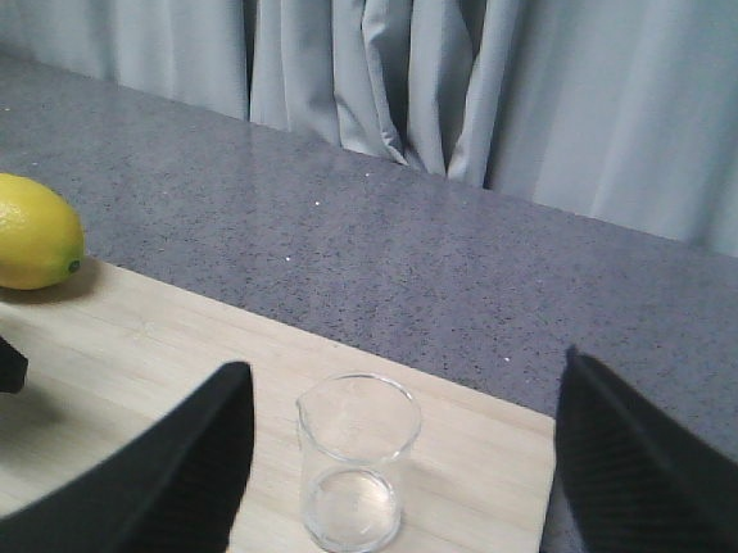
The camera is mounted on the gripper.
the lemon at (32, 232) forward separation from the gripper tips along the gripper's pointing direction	24.0 cm.
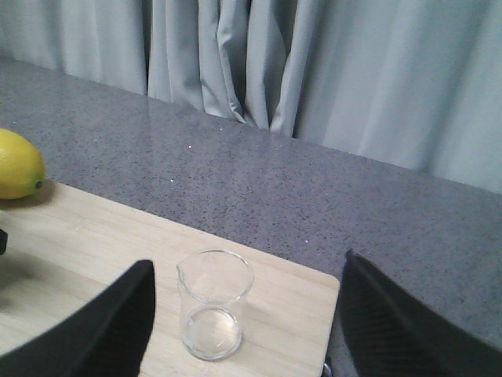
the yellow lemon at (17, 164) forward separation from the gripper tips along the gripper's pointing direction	24.2 cm.
